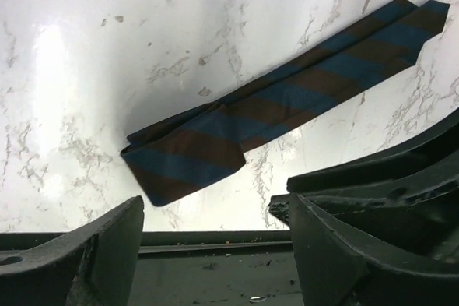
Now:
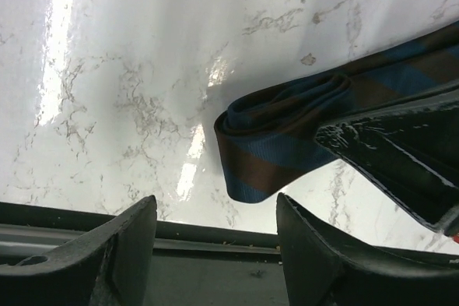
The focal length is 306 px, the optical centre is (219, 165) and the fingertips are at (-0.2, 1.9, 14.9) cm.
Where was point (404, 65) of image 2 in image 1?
[283, 84]
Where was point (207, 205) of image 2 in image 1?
[151, 214]
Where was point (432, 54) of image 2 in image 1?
[304, 71]
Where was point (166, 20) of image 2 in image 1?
[85, 84]
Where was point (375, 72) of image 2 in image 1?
[260, 92]
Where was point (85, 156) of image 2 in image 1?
[45, 189]
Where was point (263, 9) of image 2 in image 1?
[157, 63]
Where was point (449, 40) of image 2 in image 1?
[316, 58]
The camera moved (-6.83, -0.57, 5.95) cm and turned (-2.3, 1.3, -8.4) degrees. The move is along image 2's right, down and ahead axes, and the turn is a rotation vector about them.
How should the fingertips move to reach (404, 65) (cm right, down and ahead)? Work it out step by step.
Match in image 1: (283, 84)
Lens distortion: small
Corrected for the turn = (283, 84) rotated by (2.3, -1.3, 8.4) degrees = (289, 81)
Parallax in x = 289 - 404 = -115 px
Pixels from centre = 289 - 219 = 70 px
Depth = (focal length × move right - pixels from centre × move ahead) / parallax = (306 × (-6.83) - 70 × 5.95) / (-115) = (-2089.98 - 416.5) / (-115) = -2506.48 / (-115) = 21.8 cm
Right of the camera ≈ 13.4 cm
Down from the camera ≈ -7.2 cm
From the fingertips = (right, down, depth) - fingertips = (13.4, -7.2, 21.8) - (-0.2, 1.9, 14.9) = (13.6, -9.1, 6.9) cm
If I closed now, would that point be between the fingertips? no
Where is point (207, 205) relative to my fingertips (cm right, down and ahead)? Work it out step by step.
Match in image 1: (151, 214)
Lens distortion: small
Corrected for the turn = (151, 214) rotated by (2.3, -1.3, 8.4) degrees = (139, 191)
Parallax in x = 139 - 207 = -68 px
Pixels from centre = 139 - 219 = -80 px
Depth = (focal length × move right - pixels from centre × move ahead) / parallax = (306 × (-6.83) - (-80) × 5.95) / (-68) = (-2089.98 - (-476)) / (-68) = -1613.98 / (-68) = 23.7 cm
Right of the camera = (x - centre x) × depth / focal length = (207 - 219) × 23.7 / 306 = -0.9 cm
Down from the camera = (y - centre y) × depth / focal length = (205 - 165) × 23.7 / 306 = 3.1 cm
From the fingertips = (right, down, depth) - fingertips = (-0.9, 3.1, 23.7) - (-0.2, 1.9, 14.9) = (-0.7, 1.2, 8.8) cm
If I closed now, would that point be between the fingertips? no
